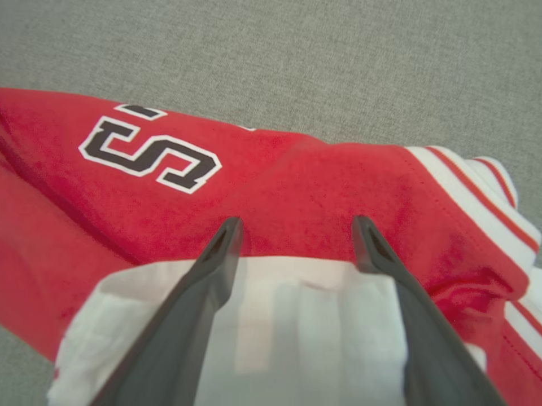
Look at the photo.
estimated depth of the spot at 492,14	162 mm
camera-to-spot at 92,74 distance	155 mm
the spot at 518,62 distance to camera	152 mm
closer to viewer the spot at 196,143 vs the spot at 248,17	the spot at 196,143
